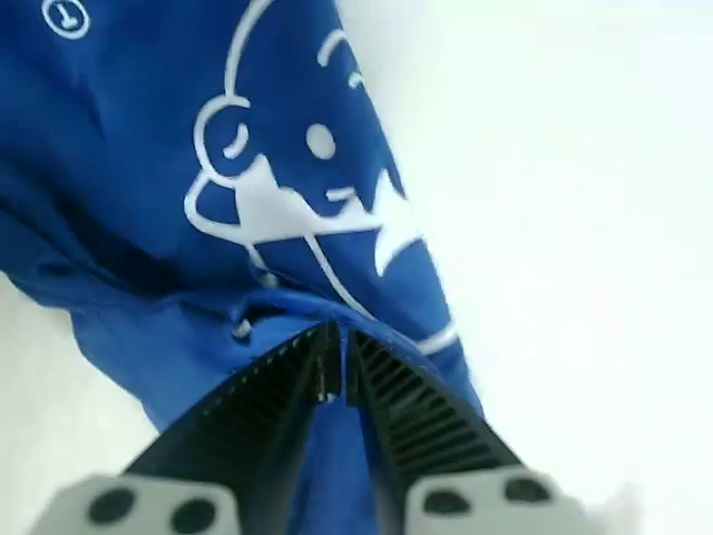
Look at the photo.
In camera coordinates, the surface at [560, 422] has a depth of 21 centimeters.
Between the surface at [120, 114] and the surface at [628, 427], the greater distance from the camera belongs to the surface at [628, 427].
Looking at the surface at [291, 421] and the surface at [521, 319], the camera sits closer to the surface at [291, 421].
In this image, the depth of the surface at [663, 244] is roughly 21 centimeters.
